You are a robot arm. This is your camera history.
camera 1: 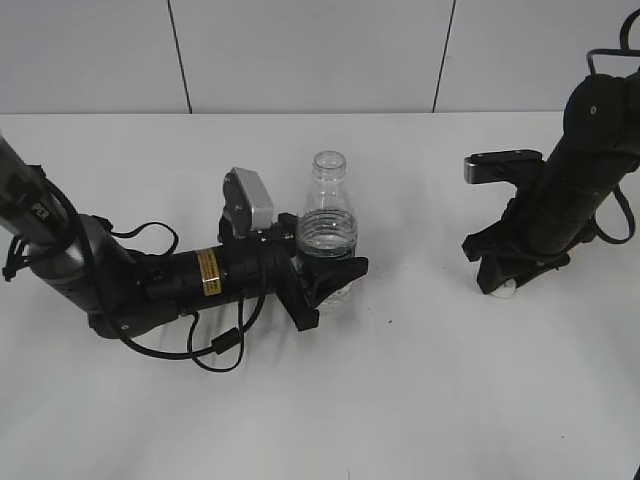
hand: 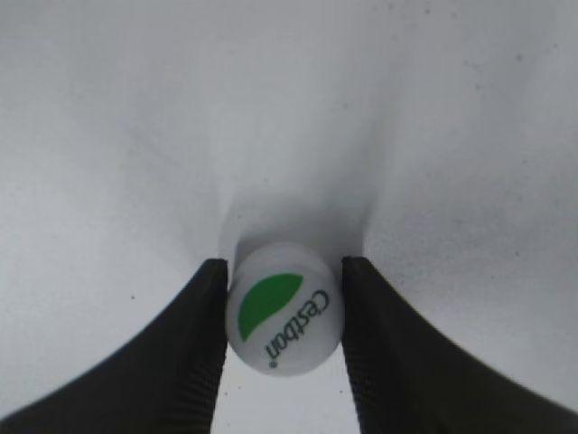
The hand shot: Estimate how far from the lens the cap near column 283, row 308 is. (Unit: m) roughly 0.106 meters
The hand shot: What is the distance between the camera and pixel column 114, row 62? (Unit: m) roughly 0.106 meters
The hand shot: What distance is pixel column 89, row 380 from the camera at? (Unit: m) roughly 0.068 meters
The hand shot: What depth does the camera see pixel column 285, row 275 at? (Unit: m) roughly 0.104 meters
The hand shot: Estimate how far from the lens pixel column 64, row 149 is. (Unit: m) roughly 0.114 meters
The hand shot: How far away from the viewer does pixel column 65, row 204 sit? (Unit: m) roughly 0.119 meters
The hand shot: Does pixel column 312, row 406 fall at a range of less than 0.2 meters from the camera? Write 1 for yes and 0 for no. 1
